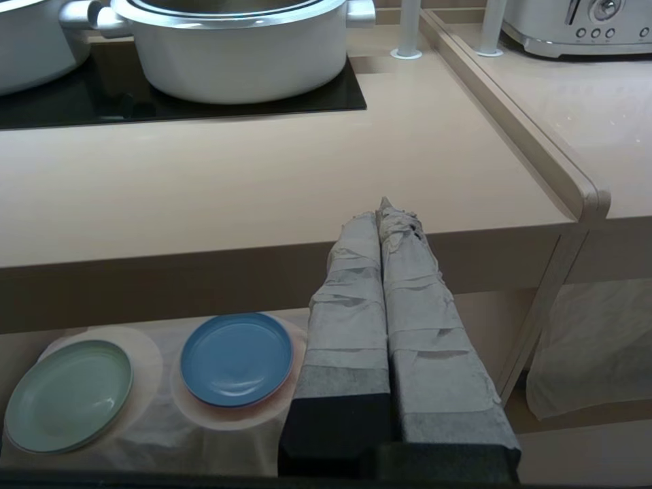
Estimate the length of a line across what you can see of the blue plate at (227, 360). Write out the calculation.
Physical size ≈ 19.0 cm
Edges: (180, 364), (292, 356)
Size in the image = √((292 − 180)² + (364 − 356)²) = 112 px
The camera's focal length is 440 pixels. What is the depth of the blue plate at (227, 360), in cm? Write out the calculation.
Depth = focal length × physical size ÷ size in the image = 440 × 19.0 ÷ 112 = 74.6 cm
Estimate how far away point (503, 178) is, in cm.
46.3
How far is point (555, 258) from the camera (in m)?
0.442
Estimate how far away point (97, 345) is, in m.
0.760
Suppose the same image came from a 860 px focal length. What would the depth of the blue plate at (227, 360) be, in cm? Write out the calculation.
Depth = focal length × physical size ÷ size in the image = 860 × 19.0 ÷ 112 = 145.9 cm
